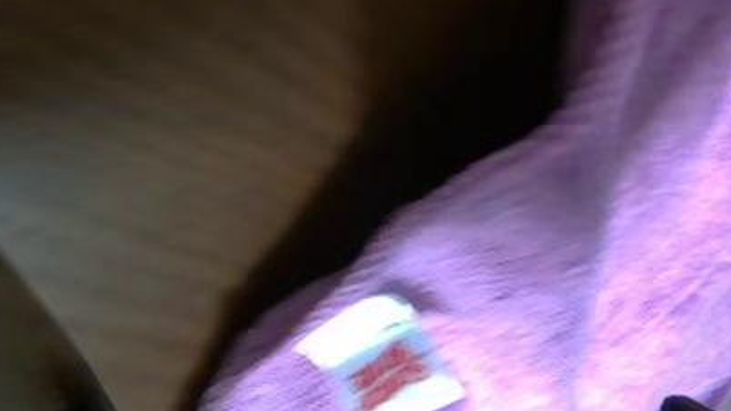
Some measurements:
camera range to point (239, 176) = 8.1 cm.
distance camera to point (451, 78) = 8.8 cm.
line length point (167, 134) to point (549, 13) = 5.9 cm.
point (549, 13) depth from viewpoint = 8.9 cm.
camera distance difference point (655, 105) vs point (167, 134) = 3.9 cm.
